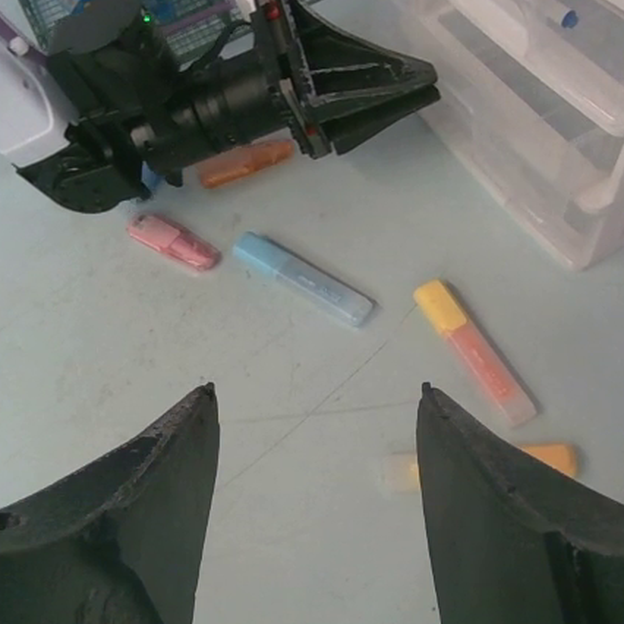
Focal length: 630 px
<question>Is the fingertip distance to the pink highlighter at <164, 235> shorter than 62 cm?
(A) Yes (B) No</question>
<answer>(A) Yes</answer>
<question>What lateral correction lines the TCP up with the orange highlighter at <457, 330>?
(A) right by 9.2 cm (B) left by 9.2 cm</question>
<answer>(A) right by 9.2 cm</answer>
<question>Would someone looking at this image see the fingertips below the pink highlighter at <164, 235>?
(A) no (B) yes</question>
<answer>(B) yes</answer>
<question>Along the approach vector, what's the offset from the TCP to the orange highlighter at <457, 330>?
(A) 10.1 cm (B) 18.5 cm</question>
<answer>(B) 18.5 cm</answer>
